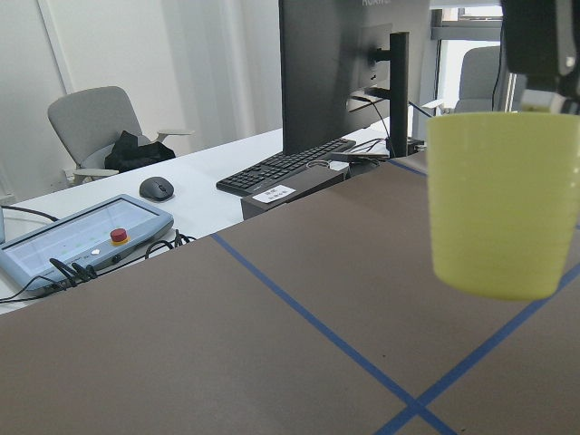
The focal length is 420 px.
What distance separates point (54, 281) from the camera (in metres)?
0.66

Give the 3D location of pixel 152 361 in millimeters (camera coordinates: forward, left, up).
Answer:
(435, 142, -147)

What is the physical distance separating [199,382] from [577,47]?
1.274ft

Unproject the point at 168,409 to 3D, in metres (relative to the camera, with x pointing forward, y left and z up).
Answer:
(0.381, 0.111, -0.172)

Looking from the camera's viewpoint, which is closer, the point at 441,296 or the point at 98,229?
the point at 441,296

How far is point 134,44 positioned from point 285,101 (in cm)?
176.4

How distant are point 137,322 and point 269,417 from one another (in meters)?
0.21

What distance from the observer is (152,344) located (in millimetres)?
454

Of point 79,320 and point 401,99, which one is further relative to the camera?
point 401,99

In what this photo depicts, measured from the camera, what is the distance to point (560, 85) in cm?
21.0

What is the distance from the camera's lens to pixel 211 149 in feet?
4.39

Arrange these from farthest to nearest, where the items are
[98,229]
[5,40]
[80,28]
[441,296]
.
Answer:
[80,28] > [5,40] > [98,229] > [441,296]

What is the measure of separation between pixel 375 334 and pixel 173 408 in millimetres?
211

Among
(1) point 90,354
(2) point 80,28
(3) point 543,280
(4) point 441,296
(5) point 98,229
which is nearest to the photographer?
(3) point 543,280

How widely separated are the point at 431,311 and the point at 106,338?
0.36 meters

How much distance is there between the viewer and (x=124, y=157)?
181.2cm

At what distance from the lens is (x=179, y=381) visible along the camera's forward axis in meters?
0.41

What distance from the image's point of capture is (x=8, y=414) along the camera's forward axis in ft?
1.27

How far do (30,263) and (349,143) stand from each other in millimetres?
825

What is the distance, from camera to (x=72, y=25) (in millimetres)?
1999

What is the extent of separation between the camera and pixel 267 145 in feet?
4.39

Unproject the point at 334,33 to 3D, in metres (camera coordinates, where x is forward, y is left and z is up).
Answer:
(0.804, -0.086, 0.354)

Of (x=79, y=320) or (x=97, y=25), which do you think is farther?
(x=97, y=25)
